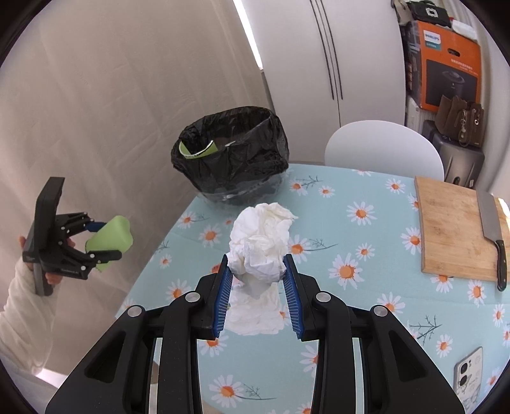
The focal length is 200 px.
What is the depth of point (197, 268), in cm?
39.8
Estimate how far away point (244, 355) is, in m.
0.25
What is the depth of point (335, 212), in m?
0.39
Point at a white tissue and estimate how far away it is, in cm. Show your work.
Position in the image: (259, 236)
Opposite edges: (230, 237), (288, 250)
Apparent size = sqrt((288 - 230)^2 + (250 - 237)^2) = 59 px
Actual size: about 3.5 cm
Depth = focal length * actual size / apparent size = 200 * 3.5 / 59 = 11.9 cm
